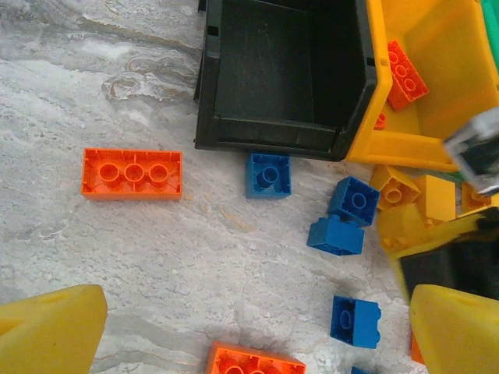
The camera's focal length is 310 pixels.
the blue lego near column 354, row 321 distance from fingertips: 154 millimetres
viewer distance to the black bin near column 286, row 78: 284 millimetres
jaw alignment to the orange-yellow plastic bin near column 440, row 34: Right 179 millimetres / up 79 millimetres
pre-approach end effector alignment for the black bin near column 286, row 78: Right 27 millimetres / up 41 millimetres
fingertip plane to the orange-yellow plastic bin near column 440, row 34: 265 millimetres
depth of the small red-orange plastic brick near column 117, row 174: 204 millimetres
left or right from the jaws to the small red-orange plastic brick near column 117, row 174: Left
